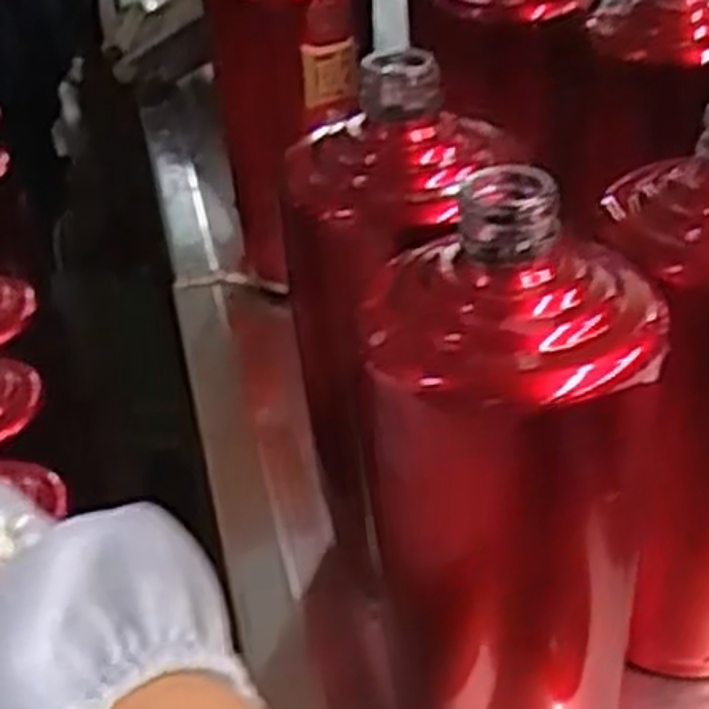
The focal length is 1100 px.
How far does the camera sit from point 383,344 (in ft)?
0.893

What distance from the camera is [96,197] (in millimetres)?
1289

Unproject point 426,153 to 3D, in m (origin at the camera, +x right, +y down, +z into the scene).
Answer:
(0.024, -0.062, 0.351)

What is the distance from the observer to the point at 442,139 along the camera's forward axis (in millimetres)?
358

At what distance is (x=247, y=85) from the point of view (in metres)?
0.594

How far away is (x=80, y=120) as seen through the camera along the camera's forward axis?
1222 millimetres

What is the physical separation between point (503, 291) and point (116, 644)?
5.02 inches

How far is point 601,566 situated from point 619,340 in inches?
5.00

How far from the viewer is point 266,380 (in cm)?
76.8

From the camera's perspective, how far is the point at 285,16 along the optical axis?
1.838ft

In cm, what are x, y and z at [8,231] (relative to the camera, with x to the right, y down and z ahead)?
(-25.1, -8.7, 85.4)

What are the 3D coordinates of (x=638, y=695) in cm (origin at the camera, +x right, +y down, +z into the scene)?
(10.3, 12.4, 38.0)

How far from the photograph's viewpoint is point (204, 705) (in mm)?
262

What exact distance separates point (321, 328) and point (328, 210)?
0.208ft

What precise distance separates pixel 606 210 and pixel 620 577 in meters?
0.125

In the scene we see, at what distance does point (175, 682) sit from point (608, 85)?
1.088 ft

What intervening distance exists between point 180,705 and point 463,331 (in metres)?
0.113

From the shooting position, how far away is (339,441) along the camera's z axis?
44.0 centimetres
